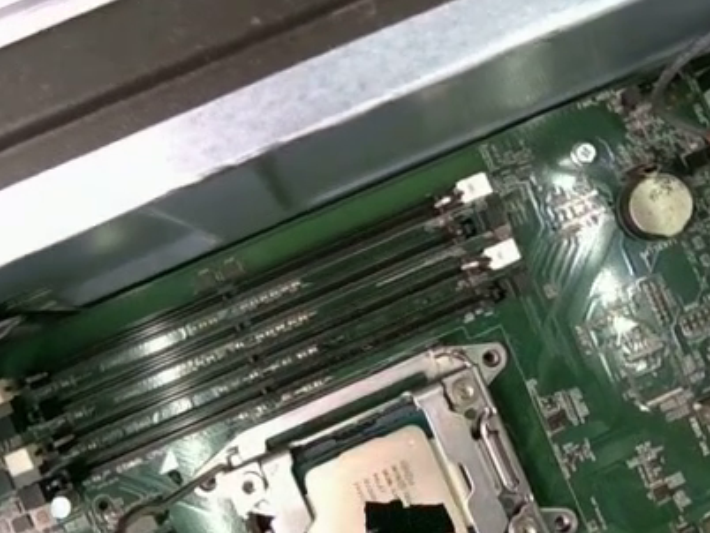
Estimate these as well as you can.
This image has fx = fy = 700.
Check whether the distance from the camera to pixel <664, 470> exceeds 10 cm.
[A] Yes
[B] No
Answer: A
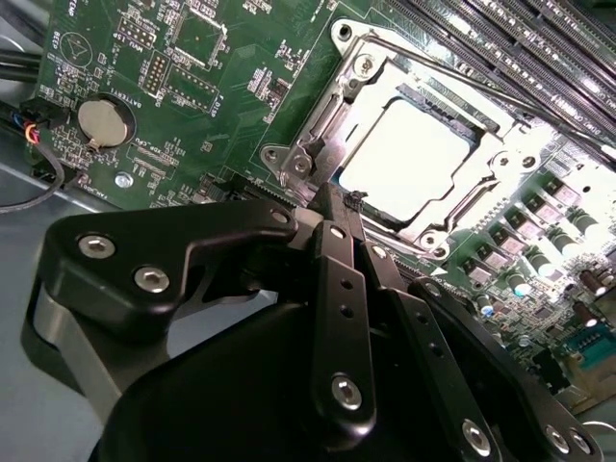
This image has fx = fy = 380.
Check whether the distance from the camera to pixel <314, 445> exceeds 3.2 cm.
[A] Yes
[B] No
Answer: A
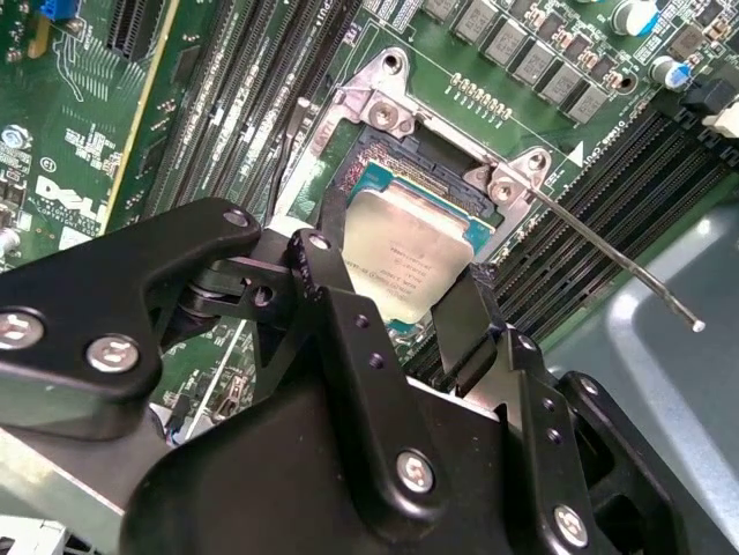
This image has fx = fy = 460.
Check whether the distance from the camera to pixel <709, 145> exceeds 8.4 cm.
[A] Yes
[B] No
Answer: A
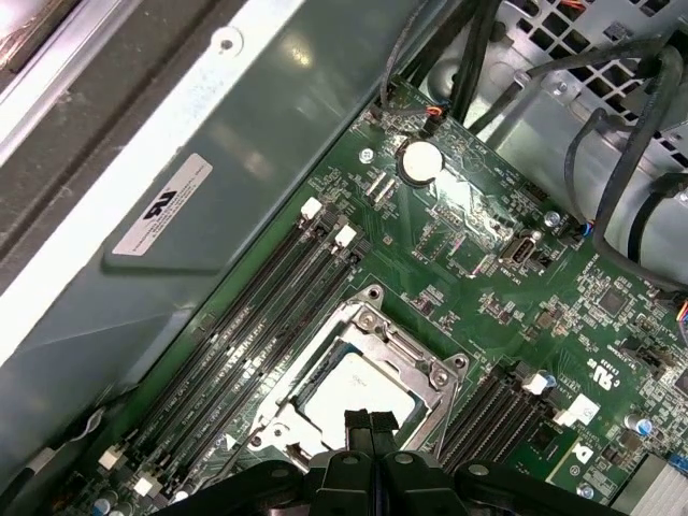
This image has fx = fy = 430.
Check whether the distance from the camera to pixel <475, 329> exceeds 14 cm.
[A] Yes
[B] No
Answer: A
